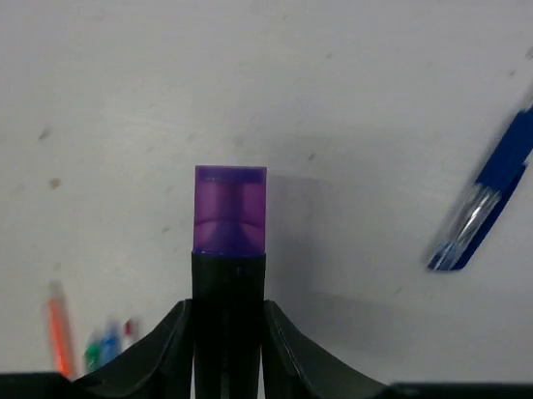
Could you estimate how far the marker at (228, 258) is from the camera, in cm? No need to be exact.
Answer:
13 cm
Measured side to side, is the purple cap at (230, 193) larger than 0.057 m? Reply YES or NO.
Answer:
NO
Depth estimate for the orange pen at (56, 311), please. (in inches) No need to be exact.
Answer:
8 in
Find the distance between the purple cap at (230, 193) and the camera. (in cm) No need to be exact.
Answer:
13 cm
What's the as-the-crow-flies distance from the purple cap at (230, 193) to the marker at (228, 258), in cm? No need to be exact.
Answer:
2 cm
